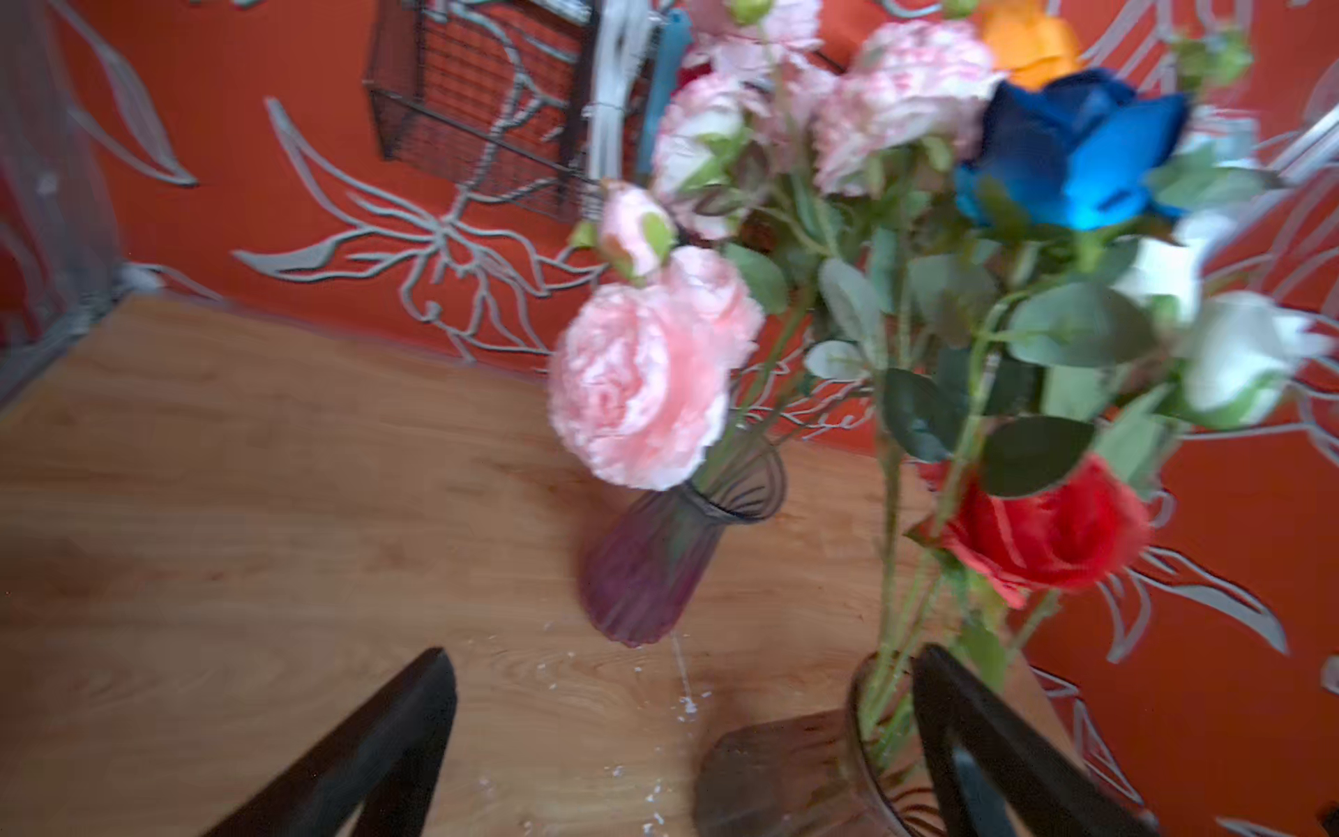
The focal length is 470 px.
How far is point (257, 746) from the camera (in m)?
0.305
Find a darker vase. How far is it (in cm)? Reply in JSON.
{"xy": [644, 568], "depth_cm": 38.6}
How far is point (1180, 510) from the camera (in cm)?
61.2
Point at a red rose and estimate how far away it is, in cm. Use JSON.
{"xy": [1067, 536], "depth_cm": 17.4}
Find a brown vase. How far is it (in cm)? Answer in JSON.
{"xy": [788, 780], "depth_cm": 31.1}
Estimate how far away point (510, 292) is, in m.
0.566
